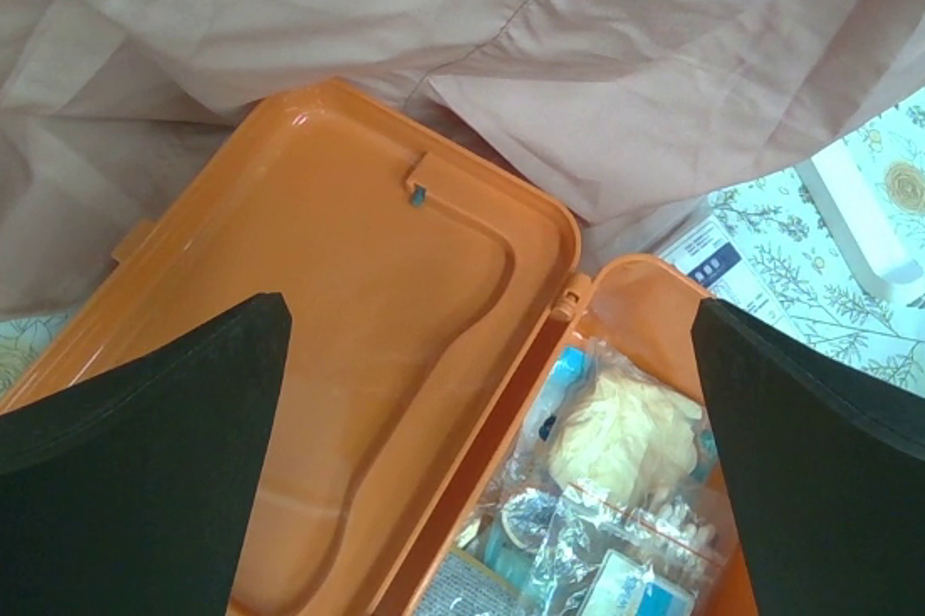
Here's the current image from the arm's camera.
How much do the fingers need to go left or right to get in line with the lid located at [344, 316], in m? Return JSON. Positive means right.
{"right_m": -0.065}
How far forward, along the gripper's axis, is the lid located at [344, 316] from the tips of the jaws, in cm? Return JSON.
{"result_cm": 8.4}
